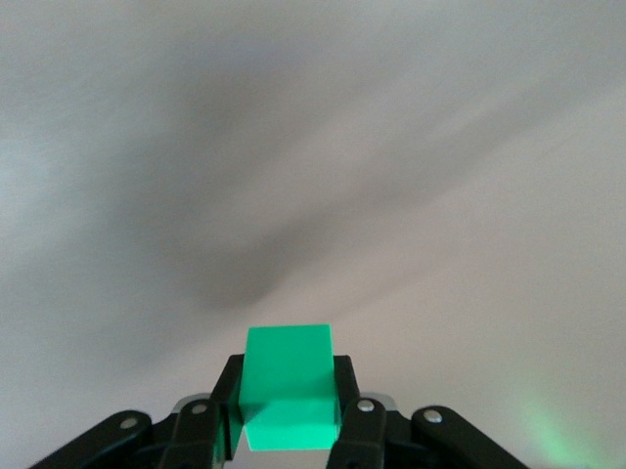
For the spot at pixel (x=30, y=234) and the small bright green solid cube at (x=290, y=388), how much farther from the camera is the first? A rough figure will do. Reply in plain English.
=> The spot at pixel (x=30, y=234) is farther by 10 centimeters.
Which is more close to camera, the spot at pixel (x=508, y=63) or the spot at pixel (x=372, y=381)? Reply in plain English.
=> The spot at pixel (x=508, y=63) is the nearer one.
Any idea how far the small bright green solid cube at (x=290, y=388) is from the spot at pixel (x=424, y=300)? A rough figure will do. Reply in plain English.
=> It's about 19 centimeters.
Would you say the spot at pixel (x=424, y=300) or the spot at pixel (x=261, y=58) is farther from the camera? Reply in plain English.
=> That would be the spot at pixel (x=424, y=300).
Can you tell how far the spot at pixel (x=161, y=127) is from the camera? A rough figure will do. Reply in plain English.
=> Estimated at 20 centimeters.
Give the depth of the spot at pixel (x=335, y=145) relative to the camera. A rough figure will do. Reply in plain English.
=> Around 21 centimeters.
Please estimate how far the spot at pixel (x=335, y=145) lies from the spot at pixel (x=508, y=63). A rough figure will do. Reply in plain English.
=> It comes to 10 centimeters.
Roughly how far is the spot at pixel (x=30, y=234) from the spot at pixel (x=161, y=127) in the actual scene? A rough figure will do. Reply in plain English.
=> About 11 centimeters, straight-line.
